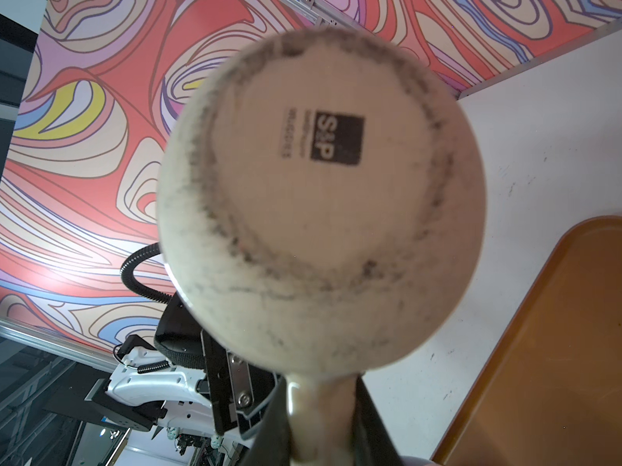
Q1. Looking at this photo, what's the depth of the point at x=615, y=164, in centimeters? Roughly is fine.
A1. 27 cm

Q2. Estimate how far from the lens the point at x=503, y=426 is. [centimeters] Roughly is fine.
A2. 27 cm

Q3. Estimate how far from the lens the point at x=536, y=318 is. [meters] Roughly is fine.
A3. 0.28 m

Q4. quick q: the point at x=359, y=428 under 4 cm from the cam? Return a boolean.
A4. False

